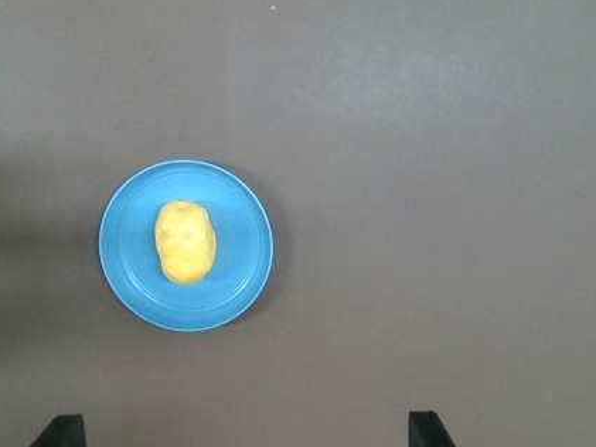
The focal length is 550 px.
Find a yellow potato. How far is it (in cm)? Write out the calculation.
Location: (184, 234)
Opposite edges: (185, 201), (185, 283)
Size in the image = 283 - 201 = 82 px
Real size: about 8.8 cm
Depth = focal length * real size / size in the image = 550 * 8.8 / 82 = 59.0 cm
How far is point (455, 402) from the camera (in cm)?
66.1
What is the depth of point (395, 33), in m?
0.60
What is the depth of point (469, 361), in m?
0.65
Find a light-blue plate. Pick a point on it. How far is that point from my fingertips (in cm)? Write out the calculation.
Where the fingertips would meet: pixel (247, 422), depth: about 16.4 cm
Light-blue plate: pixel (200, 306), depth: about 63.9 cm
Forward = object depth - fingertip depth = 63.9 - 16.4 = 47.5 cm
Right of the fingertips: about -8.6 cm
Down from the fingertips: about 3.7 cm
Distance = sqrt(forward^2 + right^2 + down^2) = sqrt(47.5^2 + (-8.6)^2 + 3.7^2) = 48.4 cm
